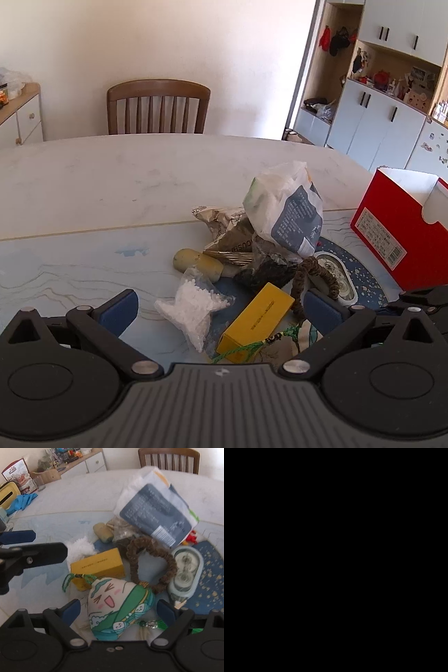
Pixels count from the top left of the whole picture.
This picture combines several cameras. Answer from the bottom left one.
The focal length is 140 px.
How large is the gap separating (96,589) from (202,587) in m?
0.131

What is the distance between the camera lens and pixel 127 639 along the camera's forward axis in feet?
0.453

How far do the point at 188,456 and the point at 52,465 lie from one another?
85.8cm

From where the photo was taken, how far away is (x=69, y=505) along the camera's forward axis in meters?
0.358

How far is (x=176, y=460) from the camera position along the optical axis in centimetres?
70.8

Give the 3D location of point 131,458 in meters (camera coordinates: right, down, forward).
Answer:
(0.124, -0.752, 0.841)

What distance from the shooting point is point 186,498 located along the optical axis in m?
0.270

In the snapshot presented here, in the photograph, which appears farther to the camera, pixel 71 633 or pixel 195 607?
pixel 195 607

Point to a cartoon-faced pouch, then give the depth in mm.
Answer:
(118, 608), 129 mm

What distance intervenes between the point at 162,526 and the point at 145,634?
0.129 metres

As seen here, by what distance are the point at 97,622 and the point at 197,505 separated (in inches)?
11.55

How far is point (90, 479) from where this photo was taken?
1.465ft

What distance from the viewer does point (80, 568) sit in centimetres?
17.8

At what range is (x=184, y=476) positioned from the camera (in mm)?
345

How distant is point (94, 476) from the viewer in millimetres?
461

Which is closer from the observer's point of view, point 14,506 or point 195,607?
point 195,607

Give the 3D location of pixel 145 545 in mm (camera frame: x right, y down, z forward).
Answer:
(36, -16, 152)

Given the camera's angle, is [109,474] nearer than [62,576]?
No
